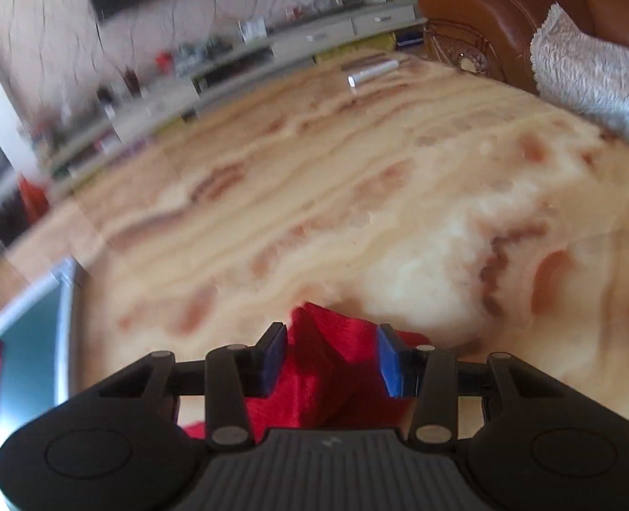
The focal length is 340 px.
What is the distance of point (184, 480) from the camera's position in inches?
1.75

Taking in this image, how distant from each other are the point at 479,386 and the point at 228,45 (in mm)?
2067

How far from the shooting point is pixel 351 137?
0.36m

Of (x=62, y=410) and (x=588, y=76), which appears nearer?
(x=62, y=410)

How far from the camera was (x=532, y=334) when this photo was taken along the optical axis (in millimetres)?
164

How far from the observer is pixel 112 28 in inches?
55.13

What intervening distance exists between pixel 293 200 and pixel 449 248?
0.15m

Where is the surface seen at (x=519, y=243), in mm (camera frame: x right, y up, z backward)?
(141, 8, -207)

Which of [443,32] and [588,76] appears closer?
[588,76]

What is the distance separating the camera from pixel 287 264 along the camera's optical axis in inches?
10.15

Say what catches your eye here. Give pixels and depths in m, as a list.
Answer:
- red cuff (326, 336): 0.179 m
- small silver tube (372, 70): 0.485 m

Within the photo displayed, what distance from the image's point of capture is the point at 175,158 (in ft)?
1.53

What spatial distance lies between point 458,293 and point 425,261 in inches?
1.33

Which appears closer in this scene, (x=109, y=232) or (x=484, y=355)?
(x=484, y=355)

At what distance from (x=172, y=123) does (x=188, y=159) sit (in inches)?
56.40

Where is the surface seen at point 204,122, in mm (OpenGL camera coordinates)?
(-189, 224, -534)

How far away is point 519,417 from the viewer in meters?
0.06

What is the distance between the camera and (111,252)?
34.6 centimetres
